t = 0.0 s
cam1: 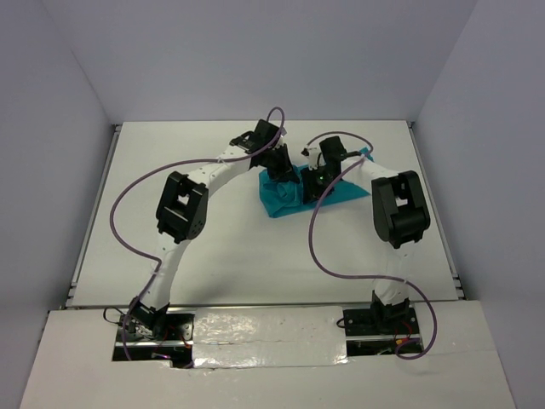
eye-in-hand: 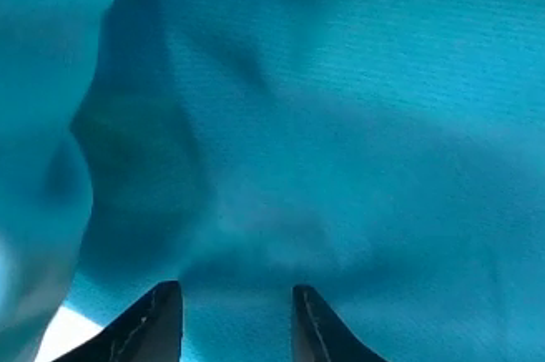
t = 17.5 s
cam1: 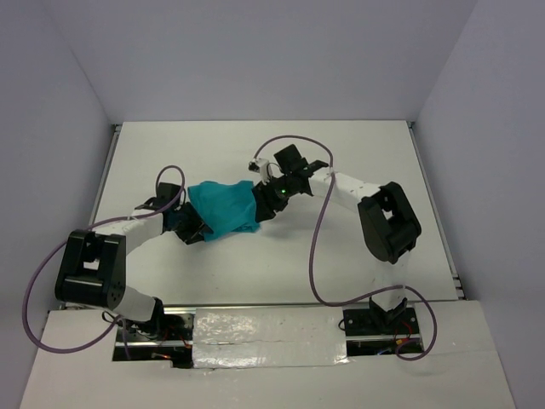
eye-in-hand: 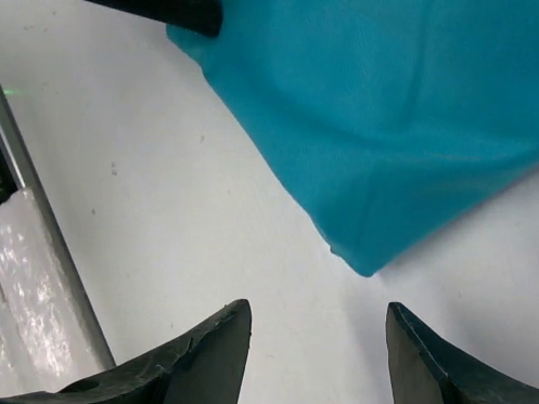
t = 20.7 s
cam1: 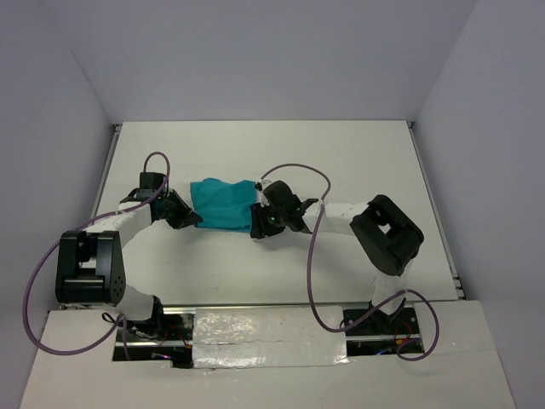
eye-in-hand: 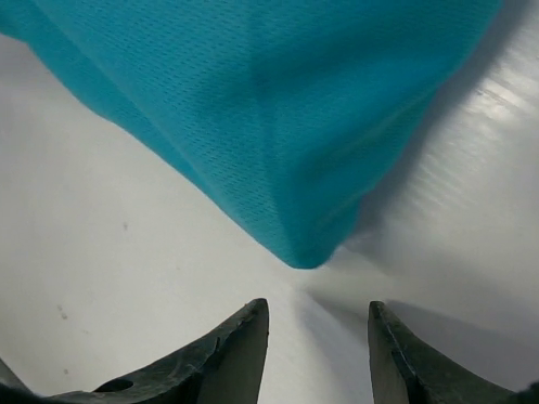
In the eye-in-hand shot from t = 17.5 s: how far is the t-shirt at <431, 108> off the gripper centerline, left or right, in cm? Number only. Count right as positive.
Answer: +4.4
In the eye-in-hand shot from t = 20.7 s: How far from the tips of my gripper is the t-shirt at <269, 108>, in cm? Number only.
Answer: 7.4
